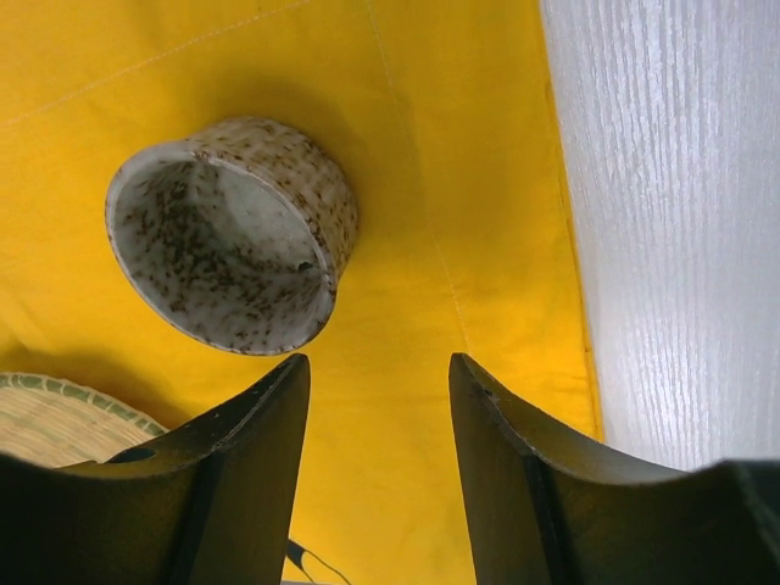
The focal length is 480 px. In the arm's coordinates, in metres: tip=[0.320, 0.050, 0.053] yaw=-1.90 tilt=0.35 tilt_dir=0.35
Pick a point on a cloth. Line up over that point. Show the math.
Cloth: at (427, 96)
Going straight down, the gripper lands at: (402, 295)
Error right in the picture ≈ 0.006 m
Error up in the picture ≈ 0.071 m
Picture right, in the arm's axes = (cos(yaw), sin(yaw)) = (cos(-1.90), sin(-1.90)) = (-0.323, -0.946)
Picture up, in the arm's axes = (-sin(yaw), cos(yaw)) = (0.946, -0.323)
Move = error right × picture right + error up × picture up = 0.006 × (-0.323, -0.946) + 0.071 × (0.946, -0.323) = (0.065, -0.029) m
Goal = tip + move = (0.320, 0.050) + (0.065, -0.029) = (0.385, 0.021) m
Length of the move = √(0.065² + (-0.029)²) = 0.071 m
Already lined up (within 0.02 m)? 0.071 ≥ 0.02, so no
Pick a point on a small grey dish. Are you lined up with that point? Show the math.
Small grey dish: at (232, 219)
Going straight down, the gripper lands at: (402, 295)
Error right in the picture ≈ -0.062 m
Error up in the picture ≈ 0.026 m
Picture right, in the arm's axes = (cos(yaw), sin(yaw)) = (cos(-1.90), sin(-1.90)) = (-0.323, -0.946)
Picture up, in the arm's axes = (-sin(yaw), cos(yaw)) = (0.946, -0.323)
Move = error right × picture right + error up × picture up = -0.062 × (-0.323, -0.946) + 0.026 × (0.946, -0.323) = (0.045, 0.050) m
Goal = tip + move = (0.320, 0.050) + (0.045, 0.050) = (0.365, 0.100) m
Length of the move = √(0.045² + 0.050²) = 0.067 m
Lined up (within 0.02 m)? 0.067 ≥ 0.02, so no
